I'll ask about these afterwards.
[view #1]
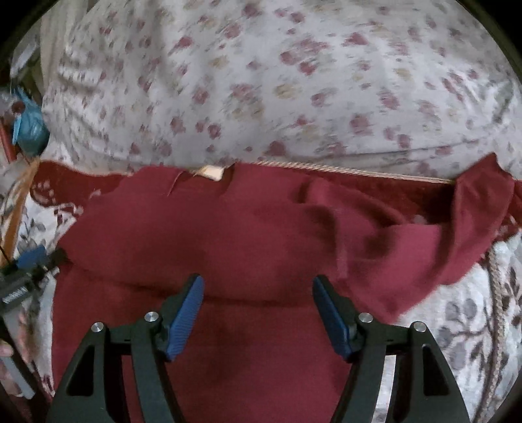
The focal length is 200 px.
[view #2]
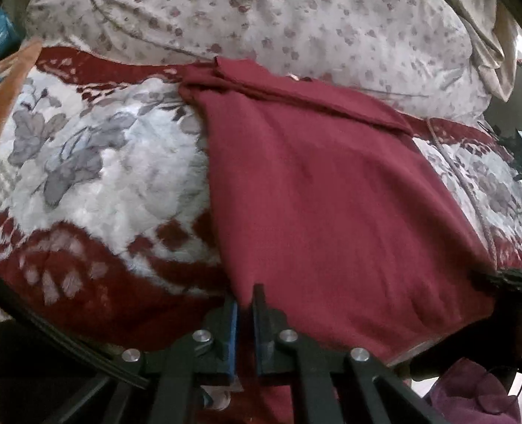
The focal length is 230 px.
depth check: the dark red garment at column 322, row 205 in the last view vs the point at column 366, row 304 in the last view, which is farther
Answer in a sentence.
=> My answer is the dark red garment at column 322, row 205 in the last view.
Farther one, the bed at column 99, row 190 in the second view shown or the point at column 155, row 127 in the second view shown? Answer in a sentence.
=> That's the point at column 155, row 127 in the second view shown.
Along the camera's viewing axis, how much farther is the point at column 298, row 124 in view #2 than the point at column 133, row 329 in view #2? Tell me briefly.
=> by 132 mm
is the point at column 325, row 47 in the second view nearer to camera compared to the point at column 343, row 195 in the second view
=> no
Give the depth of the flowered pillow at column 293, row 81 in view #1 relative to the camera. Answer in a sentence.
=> It's about 204 mm away.
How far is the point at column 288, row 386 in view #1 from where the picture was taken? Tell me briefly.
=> About 96 mm from the camera.
